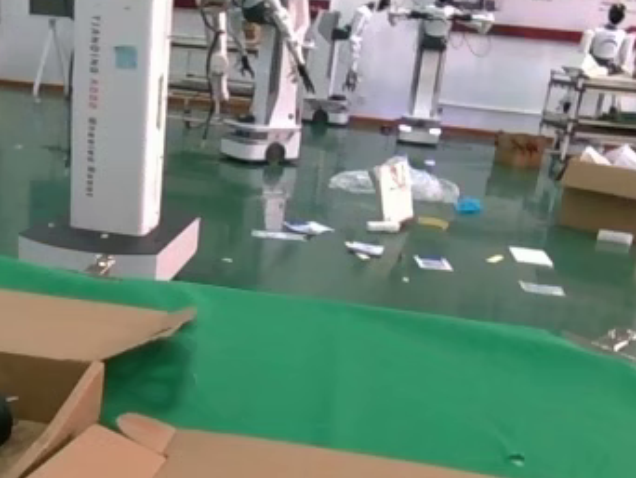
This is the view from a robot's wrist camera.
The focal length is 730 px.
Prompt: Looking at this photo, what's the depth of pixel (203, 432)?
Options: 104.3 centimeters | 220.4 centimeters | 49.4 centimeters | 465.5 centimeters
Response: 49.4 centimeters

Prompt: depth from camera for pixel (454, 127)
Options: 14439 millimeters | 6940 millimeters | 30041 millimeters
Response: 6940 millimeters

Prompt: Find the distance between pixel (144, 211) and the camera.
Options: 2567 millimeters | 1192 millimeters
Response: 2567 millimeters

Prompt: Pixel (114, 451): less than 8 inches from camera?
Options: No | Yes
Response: No

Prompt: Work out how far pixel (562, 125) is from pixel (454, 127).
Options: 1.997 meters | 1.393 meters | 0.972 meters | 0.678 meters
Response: 0.972 meters

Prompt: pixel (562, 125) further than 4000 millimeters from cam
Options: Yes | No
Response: Yes

